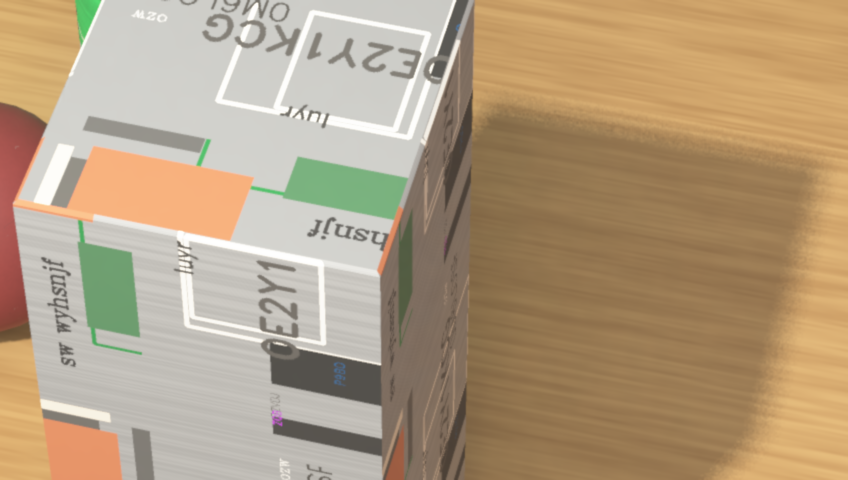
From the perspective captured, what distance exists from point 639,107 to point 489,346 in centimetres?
8.8

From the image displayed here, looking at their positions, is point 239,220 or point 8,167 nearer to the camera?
point 239,220

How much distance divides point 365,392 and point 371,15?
0.072m

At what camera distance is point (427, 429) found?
26.96 inches

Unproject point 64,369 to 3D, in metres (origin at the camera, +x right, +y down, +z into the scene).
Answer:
(-0.069, 0.025, 0.638)

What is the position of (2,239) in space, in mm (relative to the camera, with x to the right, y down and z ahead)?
(-98, 0, 777)

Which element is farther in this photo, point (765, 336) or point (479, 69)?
point (479, 69)

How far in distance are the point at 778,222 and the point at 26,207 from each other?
0.287 metres

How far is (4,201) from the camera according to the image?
777 millimetres

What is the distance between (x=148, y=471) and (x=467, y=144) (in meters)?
0.090

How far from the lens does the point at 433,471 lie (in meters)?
0.705

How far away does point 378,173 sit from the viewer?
1.990ft

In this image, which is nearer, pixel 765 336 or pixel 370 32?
pixel 370 32

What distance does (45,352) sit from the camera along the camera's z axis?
0.635m

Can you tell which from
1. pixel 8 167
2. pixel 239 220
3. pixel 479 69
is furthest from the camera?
pixel 479 69

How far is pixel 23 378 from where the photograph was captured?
2.650ft

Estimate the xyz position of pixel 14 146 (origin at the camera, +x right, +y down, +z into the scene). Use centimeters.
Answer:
(-9.6, -2.2, 78.4)

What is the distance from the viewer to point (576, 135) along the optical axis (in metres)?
0.859

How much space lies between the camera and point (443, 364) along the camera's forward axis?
0.689 m

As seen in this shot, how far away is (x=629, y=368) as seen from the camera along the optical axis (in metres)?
0.810

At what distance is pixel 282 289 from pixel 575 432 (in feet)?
0.686

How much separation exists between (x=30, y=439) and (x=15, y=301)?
0.034 m

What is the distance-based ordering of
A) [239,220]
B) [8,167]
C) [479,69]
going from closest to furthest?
[239,220] < [8,167] < [479,69]
